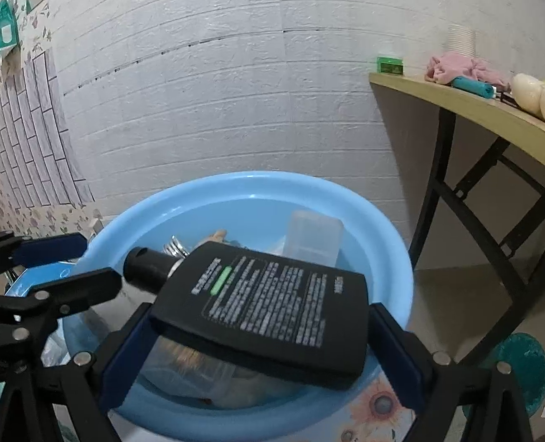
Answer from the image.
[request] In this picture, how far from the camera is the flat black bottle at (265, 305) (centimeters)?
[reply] 10.0 cm
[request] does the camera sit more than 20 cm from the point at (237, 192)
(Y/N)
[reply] Y
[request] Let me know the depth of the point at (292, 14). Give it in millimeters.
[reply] 441 mm
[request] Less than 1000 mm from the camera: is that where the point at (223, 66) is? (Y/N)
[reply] Y
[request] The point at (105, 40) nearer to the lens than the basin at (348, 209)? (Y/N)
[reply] N
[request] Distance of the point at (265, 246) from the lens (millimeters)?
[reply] 277 mm
